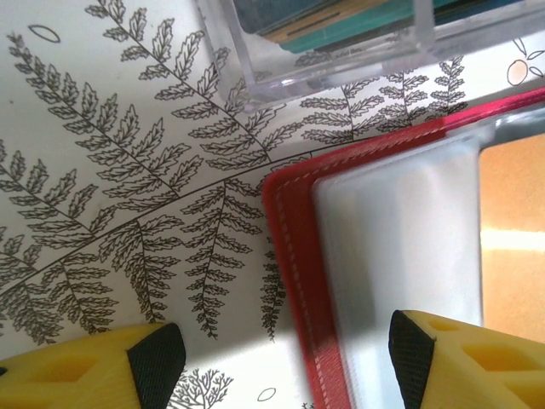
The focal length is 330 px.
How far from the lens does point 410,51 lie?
91mm

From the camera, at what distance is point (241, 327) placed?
0.10 metres

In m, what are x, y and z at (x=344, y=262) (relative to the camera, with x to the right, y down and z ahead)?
(0.020, 0.016, 0.095)

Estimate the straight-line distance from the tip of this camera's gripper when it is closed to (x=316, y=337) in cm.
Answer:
1.4

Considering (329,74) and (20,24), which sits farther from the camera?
(329,74)

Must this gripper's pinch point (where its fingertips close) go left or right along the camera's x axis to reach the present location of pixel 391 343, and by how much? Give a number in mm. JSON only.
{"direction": "right", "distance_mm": 31}

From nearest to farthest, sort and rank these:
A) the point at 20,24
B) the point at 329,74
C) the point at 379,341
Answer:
the point at 20,24 → the point at 329,74 → the point at 379,341

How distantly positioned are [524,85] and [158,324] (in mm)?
134

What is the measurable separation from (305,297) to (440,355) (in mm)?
39

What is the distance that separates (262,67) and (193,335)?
7.4cm

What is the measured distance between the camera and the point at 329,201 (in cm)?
8.9

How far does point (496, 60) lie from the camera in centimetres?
10.1

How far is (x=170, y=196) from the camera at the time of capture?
0.266ft

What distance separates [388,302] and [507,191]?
52mm

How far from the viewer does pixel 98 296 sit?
0.08 metres

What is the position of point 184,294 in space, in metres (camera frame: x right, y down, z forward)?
(-0.024, 0.024, 0.089)

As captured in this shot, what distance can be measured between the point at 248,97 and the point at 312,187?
2.8 centimetres

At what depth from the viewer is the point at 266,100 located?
0.08 m

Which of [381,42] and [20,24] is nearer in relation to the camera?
[20,24]

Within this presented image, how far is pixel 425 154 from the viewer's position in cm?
9.3

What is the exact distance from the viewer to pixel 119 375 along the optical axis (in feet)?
0.21

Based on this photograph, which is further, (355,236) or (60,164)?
(355,236)

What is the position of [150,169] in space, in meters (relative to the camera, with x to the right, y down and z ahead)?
(-0.029, -0.008, 0.078)

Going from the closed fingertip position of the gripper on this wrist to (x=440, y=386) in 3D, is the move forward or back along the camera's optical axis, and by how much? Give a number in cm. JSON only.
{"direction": "back", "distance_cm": 2.8}

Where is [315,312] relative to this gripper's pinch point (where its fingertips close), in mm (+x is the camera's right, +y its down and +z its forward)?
(10, -3, 4)

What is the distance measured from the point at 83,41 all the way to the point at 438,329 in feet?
0.33

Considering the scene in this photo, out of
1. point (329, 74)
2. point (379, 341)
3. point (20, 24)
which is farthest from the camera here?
point (379, 341)
